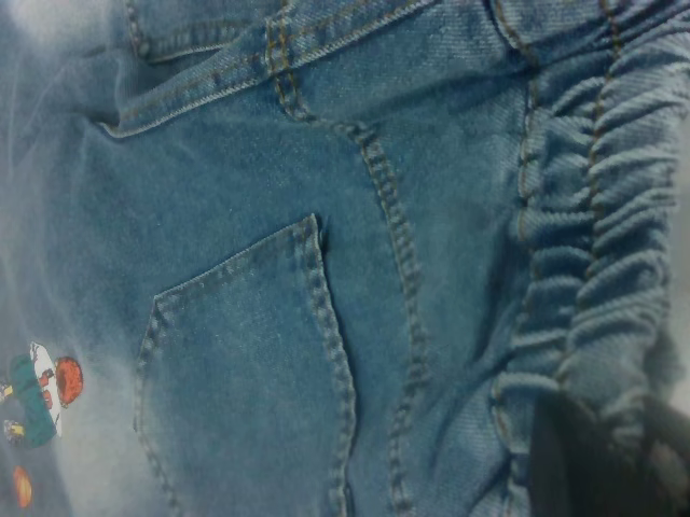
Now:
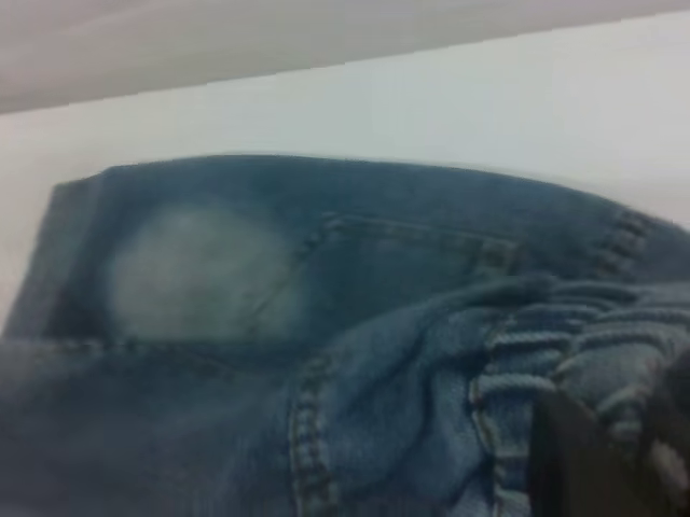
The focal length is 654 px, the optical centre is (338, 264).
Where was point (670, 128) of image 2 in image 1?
out of view
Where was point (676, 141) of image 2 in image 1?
out of view
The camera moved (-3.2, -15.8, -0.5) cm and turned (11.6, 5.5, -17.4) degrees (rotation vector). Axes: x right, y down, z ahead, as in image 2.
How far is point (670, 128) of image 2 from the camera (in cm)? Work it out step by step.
Match in image 1: out of view, so can't triangulate
Estimated depth ≈ 30.6 cm
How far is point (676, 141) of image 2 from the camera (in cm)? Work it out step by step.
Match in image 1: out of view, so can't triangulate
Estimated depth ≈ 30.2 cm
